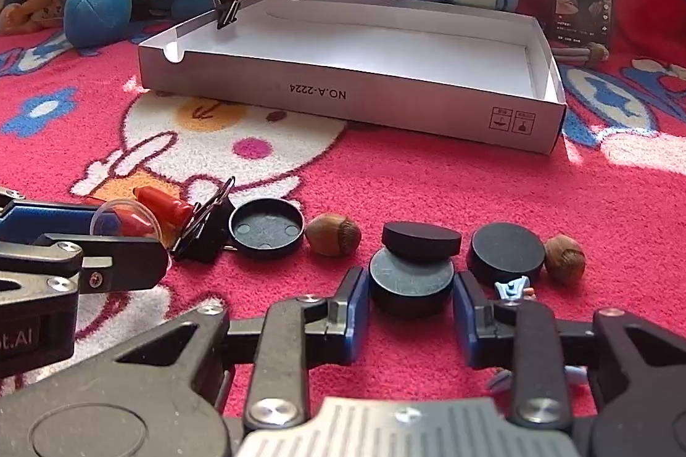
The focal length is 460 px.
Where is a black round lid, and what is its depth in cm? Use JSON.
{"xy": [266, 227], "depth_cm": 19.6}
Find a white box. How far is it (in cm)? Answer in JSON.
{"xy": [430, 63], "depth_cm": 39.2}
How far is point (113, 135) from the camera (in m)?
0.255
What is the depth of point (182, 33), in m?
0.343
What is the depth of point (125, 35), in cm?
43.1
